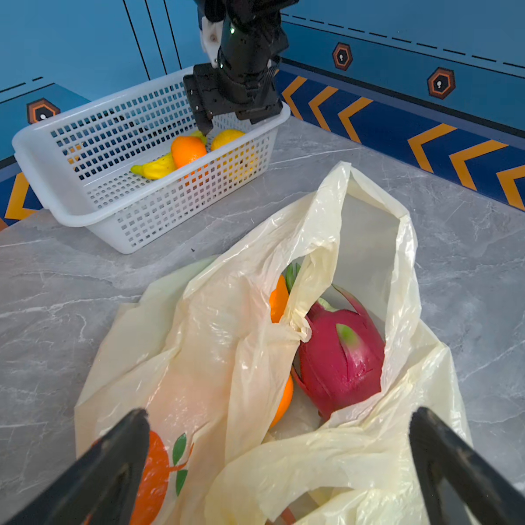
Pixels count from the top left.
Operator: Suppose the pink dragon fruit seen at column 344, row 359 were carried across to the other side of the gripper. Would the gripper then be to the left of it, as the camera sees it?
Robot: no
Operator: If the pink dragon fruit seen at column 344, row 359 were slid straight up to the top edge of the photo, would it still be in the right half?
Robot: yes
